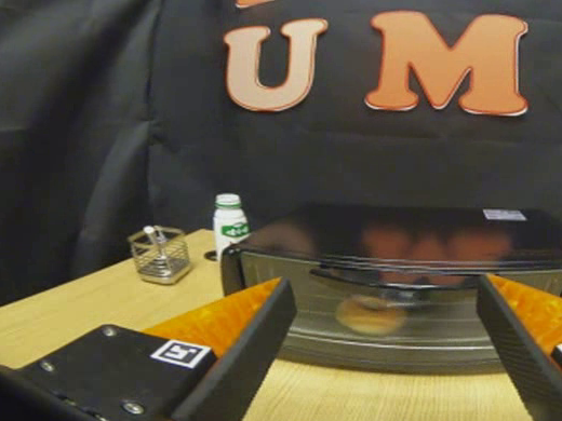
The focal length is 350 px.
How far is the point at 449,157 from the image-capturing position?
26.36 inches

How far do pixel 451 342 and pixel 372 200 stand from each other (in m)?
0.519

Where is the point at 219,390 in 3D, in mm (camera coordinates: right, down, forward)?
(-20, 55, 83)

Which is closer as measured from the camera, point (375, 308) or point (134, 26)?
point (375, 308)

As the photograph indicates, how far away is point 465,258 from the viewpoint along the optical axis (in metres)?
0.264

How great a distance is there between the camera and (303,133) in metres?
0.805

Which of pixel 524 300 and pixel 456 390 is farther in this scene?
pixel 456 390

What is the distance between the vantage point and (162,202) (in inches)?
41.57

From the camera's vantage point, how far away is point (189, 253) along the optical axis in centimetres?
77.9

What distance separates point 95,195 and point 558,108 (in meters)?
1.228

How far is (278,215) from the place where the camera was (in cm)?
89.9

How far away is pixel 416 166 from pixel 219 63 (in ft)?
1.926

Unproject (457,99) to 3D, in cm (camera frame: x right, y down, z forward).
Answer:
(35.6, -26.0, 62.6)

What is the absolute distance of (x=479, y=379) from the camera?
28.0 centimetres

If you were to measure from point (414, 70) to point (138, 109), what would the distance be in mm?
797

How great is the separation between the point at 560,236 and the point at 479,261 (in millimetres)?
126

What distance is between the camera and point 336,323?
33.3 cm

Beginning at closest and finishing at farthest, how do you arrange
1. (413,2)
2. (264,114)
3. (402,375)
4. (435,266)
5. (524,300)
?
(524,300), (435,266), (402,375), (413,2), (264,114)

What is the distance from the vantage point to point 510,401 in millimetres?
238

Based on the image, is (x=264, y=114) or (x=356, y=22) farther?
(x=264, y=114)

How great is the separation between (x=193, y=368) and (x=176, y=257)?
0.572 m

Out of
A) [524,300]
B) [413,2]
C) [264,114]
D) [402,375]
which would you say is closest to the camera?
[524,300]

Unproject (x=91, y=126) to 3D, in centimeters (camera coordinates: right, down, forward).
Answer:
(-57.1, -23.8, 89.6)
